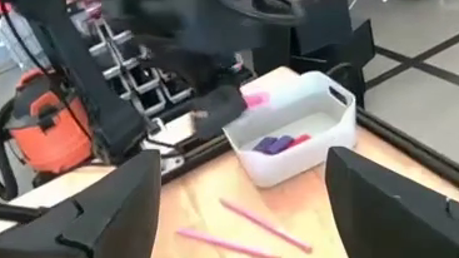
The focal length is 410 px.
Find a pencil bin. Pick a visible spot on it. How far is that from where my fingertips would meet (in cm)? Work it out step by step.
Where the fingertips would meet: pixel (241, 163), depth ≈ 10.9 cm
Pencil bin: pixel (308, 109), depth ≈ 72.5 cm
Forward = object depth - fingertip depth = 72.5 - 10.9 = 61.6 cm
Right of the fingertips ≈ 17.9 cm
Down from the fingertips ≈ 0.9 cm
Total distance = √(forward² + right² + down²) = √(61.6² + 17.9² + 0.9²) = 64.2 cm
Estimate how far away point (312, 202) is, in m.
0.56
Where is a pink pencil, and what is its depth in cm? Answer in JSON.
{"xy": [228, 204], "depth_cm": 61.5}
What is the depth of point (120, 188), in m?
0.08
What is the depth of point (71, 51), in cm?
59.0
